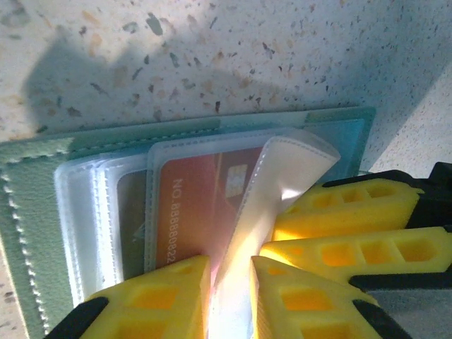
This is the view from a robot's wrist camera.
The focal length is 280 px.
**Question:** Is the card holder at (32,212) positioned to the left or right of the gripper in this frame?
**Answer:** left

